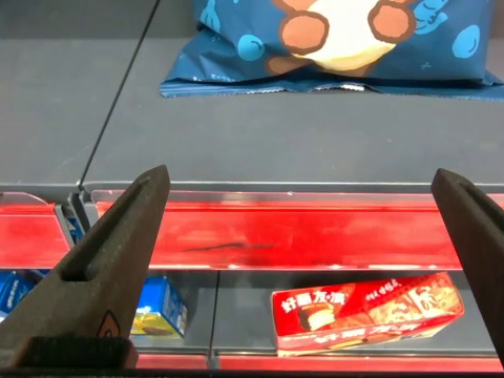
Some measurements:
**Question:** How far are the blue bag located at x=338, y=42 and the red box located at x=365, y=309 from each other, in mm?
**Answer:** 352 millimeters

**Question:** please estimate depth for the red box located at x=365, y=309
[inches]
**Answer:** 17 inches

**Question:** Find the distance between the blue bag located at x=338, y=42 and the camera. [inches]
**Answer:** 7 inches

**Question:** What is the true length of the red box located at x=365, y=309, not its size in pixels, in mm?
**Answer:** 241 millimeters

